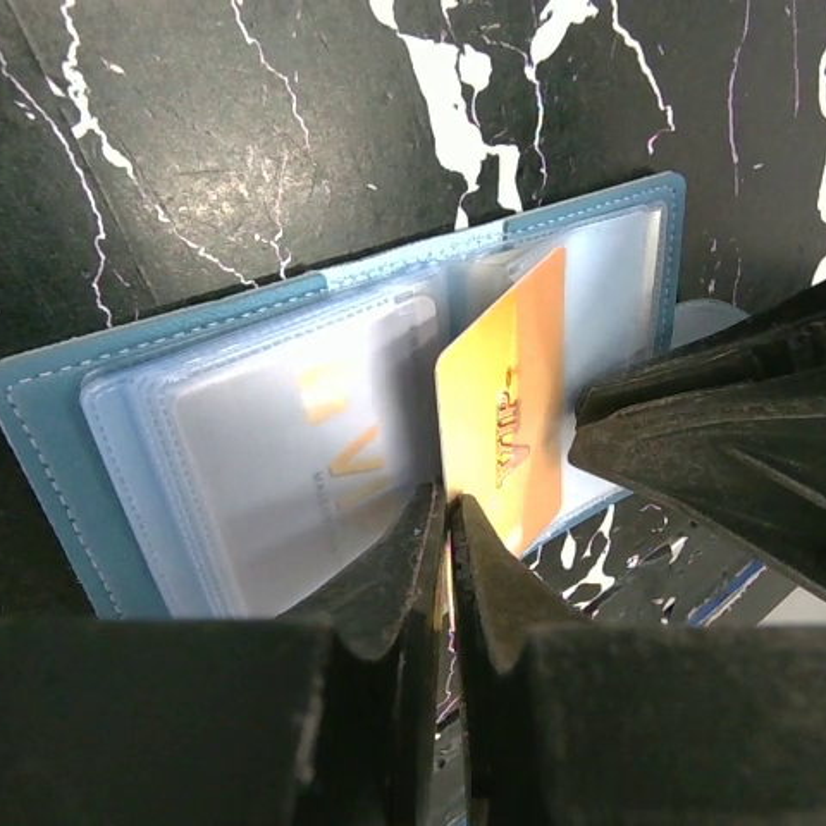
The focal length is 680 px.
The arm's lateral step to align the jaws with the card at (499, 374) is 11 millimeters right.
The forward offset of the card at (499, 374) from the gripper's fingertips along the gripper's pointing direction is 21 millimeters.
